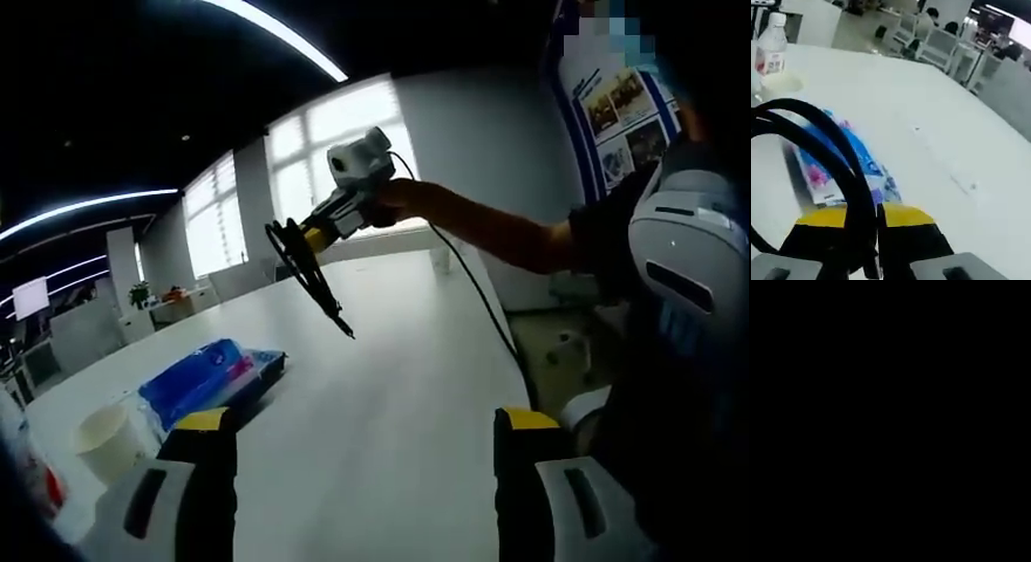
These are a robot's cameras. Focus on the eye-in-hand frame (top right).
(1) Can you tell if the white table at (x=998, y=207) is closer to the camera than the spot at pixel (x=1005, y=52)? Answer yes or no.
Solution: yes
(2) Tell me the distance between the white table at (x=998, y=207) and the spot at pixel (x=762, y=233). (Unit: m) No need to be exact.
Solution: 0.43 metres
(3) Please determine how far apart the spot at pixel (x=990, y=185) and the spot at pixel (x=963, y=146) are. (Unit: m) No need to be exact.
Solution: 0.14 metres
(4) In the actual world, the spot at pixel (x=1005, y=251) is how far from the spot at pixel (x=787, y=204) (m)? No need to be exact.
Solution: 0.37 metres
(5) What's the camera depth reading for the spot at pixel (x=990, y=185) (m)? No need to be exact.
Solution: 0.48 metres
(6) What's the range from the camera to the spot at pixel (x=762, y=233) (m)? No need to be exact.
Solution: 0.21 metres
(7) Is the spot at pixel (x=1005, y=251) more than 0.6 metres from where the picture was taken? Answer yes or no.
Solution: no
